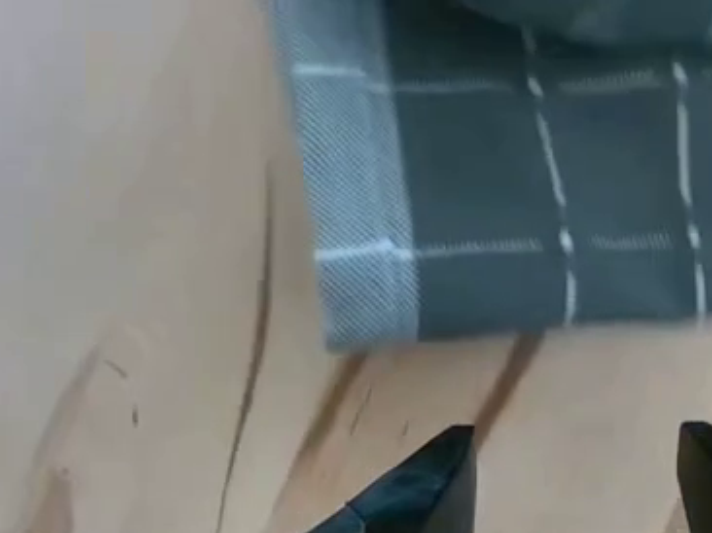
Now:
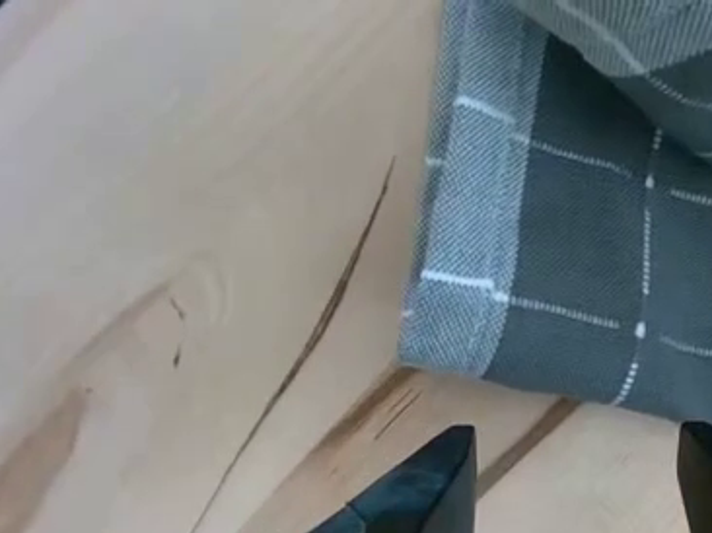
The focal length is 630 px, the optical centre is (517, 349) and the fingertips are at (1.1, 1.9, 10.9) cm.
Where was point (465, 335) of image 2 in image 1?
[382, 304]
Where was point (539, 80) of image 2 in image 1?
[381, 20]
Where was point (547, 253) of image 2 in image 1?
[442, 195]
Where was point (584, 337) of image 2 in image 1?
[508, 268]
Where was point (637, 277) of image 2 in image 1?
[547, 189]
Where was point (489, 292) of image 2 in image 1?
[391, 254]
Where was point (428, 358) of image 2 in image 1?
[353, 338]
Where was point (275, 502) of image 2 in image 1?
[278, 519]
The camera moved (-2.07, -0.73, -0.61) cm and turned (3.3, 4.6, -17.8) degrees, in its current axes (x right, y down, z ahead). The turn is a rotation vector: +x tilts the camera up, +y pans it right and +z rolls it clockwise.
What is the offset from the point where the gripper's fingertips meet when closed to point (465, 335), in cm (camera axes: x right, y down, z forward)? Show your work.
Match in image 1: (382, 304)
Lens distortion: small
With the camera's turn undone = (382, 304) rotated by (-3.3, -4.6, 17.8) degrees = (345, 292)
Shift in x = 345 − 465 = -120 px
Pixels from centre = 345 − 517 = -172 px
Depth = (focal length × move right − pixels from centre × move ahead) ÷ shift = (630 × (-2.07) − (-172) × (-0.61)) ÷ (-120) = (-1304.1 − 104.92) ÷ (-120) = -1409.02 ÷ (-120) = 11.7 cm
Right of the camera = (x − centre x) × depth ÷ focal length = (465 − 517) × 11.7 ÷ 630 = -1.0 cm
Down from the camera = (y − centre y) × depth ÷ focal length = (335 − 349) × 11.7 ÷ 630 = -0.3 cm
Offset = (right, down, depth) − fingertips = (-1.0, -0.3, 11.7) − (1.1, 1.9, 10.9) = (-2.1, -2.2, 0.8) cm
Between the fingers? maybe
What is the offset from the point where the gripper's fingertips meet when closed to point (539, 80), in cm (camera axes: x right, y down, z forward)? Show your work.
Match in image 1: (381, 20)
Lens distortion: small
With the camera's turn undone = (381, 20) rotated by (-3.3, -4.6, 17.8) degrees = (434, 27)
Shift in x = 434 − 539 = -105 px
Pixels from centre = 434 − 517 = -83 px
Depth = (focal length × move right − pixels from centre × move ahead) ÷ shift = (630 × (-2.07) − (-83) × (-0.61)) ÷ (-105) = (-1304.1 − 50.63) ÷ (-105) = -1354.73 ÷ (-105) = 12.9 cm
Right of the camera = (x − centre x) × depth ÷ focal length = (539 − 517) × 12.9 ÷ 630 = 0.5 cm
Down from the camera = (y − centre y) × depth ÷ focal length = (80 − 349) × 12.9 ÷ 630 = -5.5 cm
Offset = (right, down, depth) − fingertips = (0.5, -5.5, 12.9) − (1.1, 1.9, 10.9) = (-0.6, -7.4, 2.0) cm
Between the fingers? no
